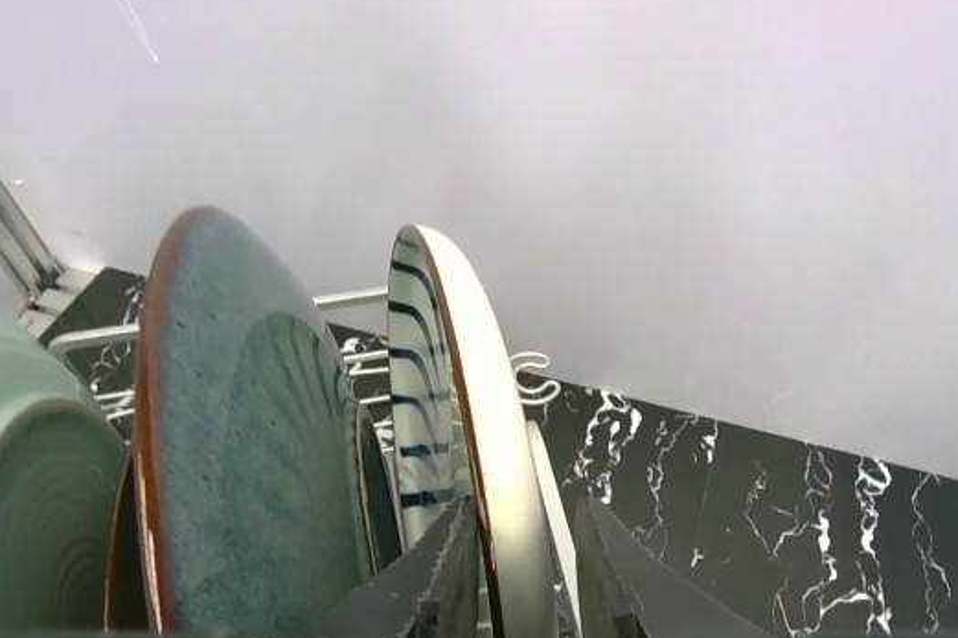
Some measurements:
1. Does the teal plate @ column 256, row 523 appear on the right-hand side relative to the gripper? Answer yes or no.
no
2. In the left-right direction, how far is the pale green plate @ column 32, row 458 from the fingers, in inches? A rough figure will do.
left by 5 in
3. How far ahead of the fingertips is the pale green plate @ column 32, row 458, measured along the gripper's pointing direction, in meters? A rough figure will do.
~0.04 m
